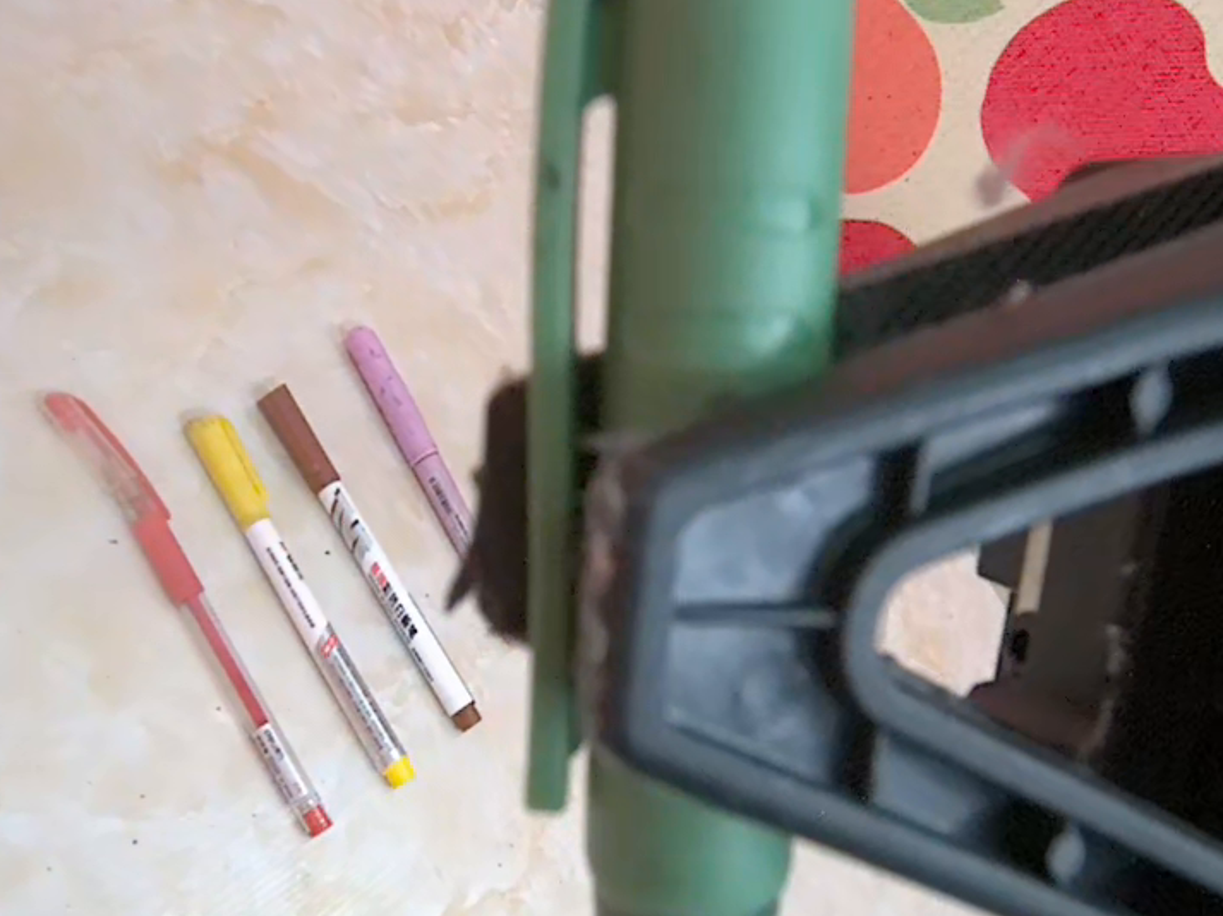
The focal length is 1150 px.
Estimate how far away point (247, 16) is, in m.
0.523
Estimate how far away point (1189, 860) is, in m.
0.070
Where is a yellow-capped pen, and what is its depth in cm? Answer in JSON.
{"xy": [213, 433], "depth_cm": 40.7}
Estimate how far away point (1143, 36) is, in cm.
66.1
